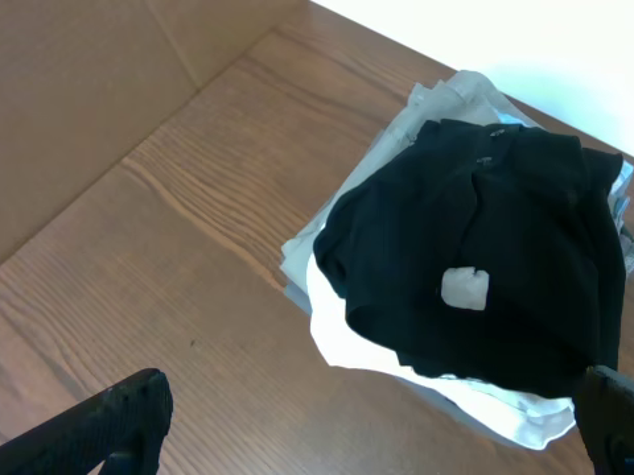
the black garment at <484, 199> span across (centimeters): 22.0
